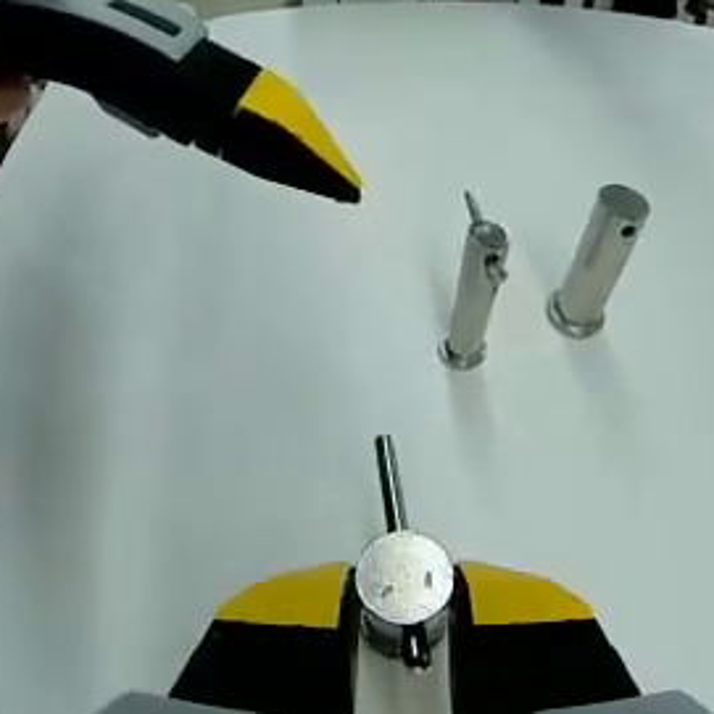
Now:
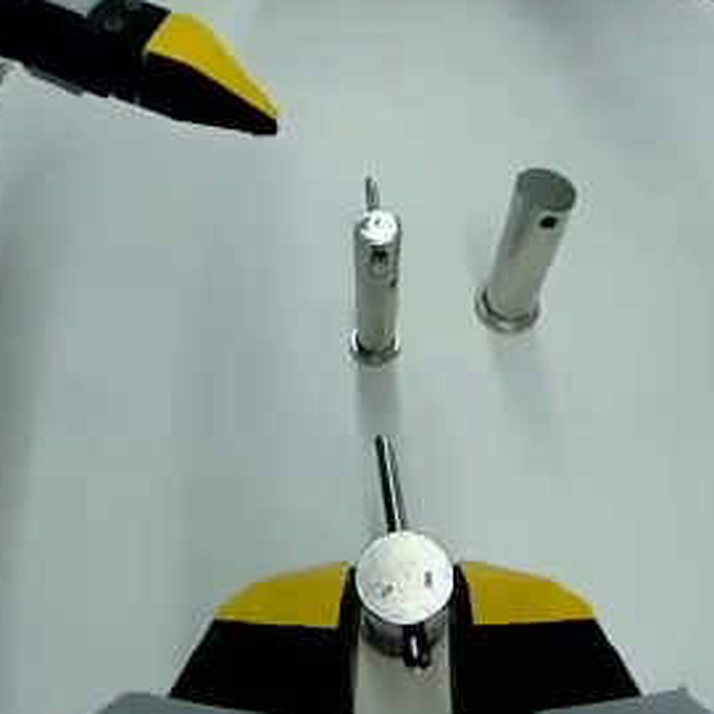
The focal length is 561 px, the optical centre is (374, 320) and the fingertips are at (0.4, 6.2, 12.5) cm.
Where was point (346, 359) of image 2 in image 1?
[435, 364]
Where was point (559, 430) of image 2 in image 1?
[634, 424]
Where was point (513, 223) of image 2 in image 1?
[592, 233]
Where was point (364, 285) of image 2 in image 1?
[468, 289]
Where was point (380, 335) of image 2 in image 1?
[471, 340]
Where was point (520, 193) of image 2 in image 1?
[602, 205]
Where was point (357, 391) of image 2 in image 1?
[449, 394]
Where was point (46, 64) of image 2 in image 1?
[125, 104]
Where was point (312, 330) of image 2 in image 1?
[377, 338]
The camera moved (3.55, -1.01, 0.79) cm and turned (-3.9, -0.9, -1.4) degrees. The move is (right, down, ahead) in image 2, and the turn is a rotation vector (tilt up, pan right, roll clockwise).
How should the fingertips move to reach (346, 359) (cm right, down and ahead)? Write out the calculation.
Same point in image 1: (435, 364)
Lens distortion: small
With the camera's turn undone = (435, 364) rotated by (3.9, 0.9, 1.4) degrees = (443, 327)
Shift in x = 443 − 346 = 97 px
Pixels from centre = 443 − 374 = 69 px
Depth = (focal length × move right − pixels from centre × move ahead) / shift = (561 × 3.55 − 69 × 0.79) / 97 = (1991.55 − 54.51) / 97 = 1937.04 / 97 = 20.0 cm
Right of the camera = (x − centre x) × depth / focal length = (346 − 374) × 20.0 / 561 = -1.0 cm
Down from the camera = (y − centre y) × depth / focal length = (359 − 320) × 20.0 / 561 = 1.4 cm
Offset = (right, down, depth) − fingertips = (-1.0, 1.4, 20.0) − (0.4, 6.2, 12.5) = (-1.4, -4.8, 7.5) cm
Would the fingertips close on that exact spot? no
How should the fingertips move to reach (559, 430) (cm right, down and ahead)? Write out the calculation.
Same point in image 1: (634, 424)
Lens distortion: too large to triangulate
Estimated depth ≈ 18.6 cm
Right of the camera ≈ 6.5 cm
Down from the camera ≈ 3.9 cm
Offset = (right, down, depth) − fingertips = (6.5, 3.9, 18.6) − (0.4, 6.2, 12.5) = (6.1, -2.3, 6.1) cm
Would the fingertips close on that exact spot? no
